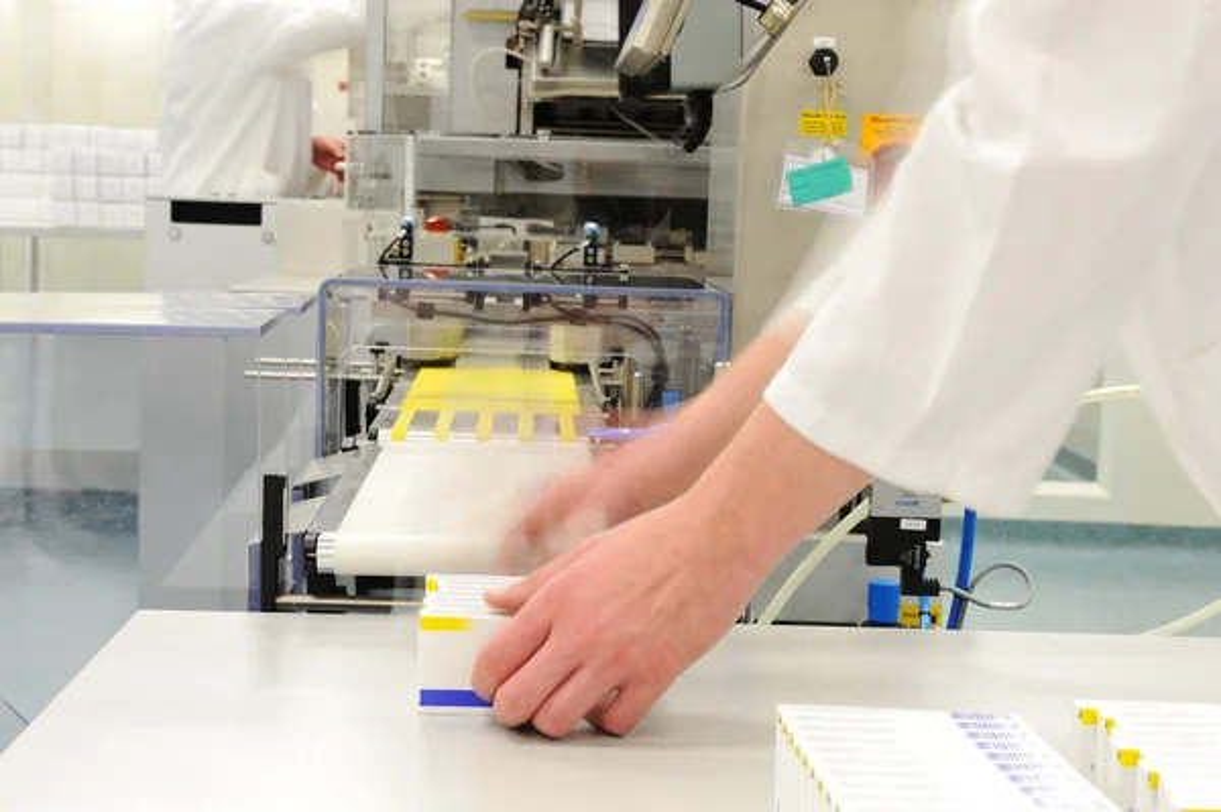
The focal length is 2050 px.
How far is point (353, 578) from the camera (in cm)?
179.3
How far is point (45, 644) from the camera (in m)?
2.173
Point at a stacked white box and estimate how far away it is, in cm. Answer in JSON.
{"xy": [454, 642], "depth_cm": 149.0}
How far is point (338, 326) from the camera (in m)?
2.263
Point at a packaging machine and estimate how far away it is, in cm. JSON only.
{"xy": [467, 414], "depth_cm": 222.6}
